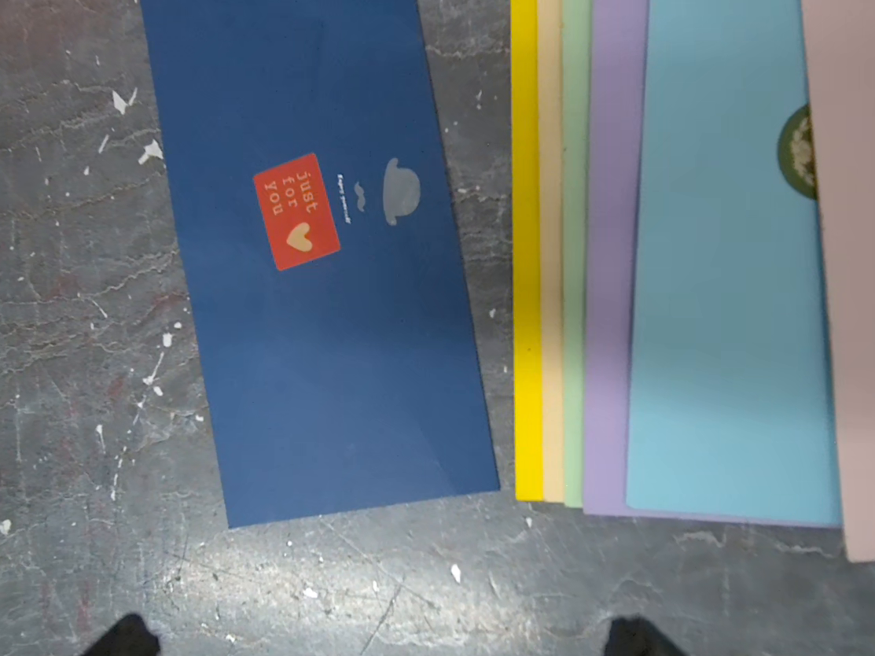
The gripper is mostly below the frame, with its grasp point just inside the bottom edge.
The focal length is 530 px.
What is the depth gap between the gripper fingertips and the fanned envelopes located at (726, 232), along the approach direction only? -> 0.116 m
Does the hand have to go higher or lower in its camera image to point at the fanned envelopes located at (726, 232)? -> Up
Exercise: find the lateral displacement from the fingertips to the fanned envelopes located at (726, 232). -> 0.112 m right
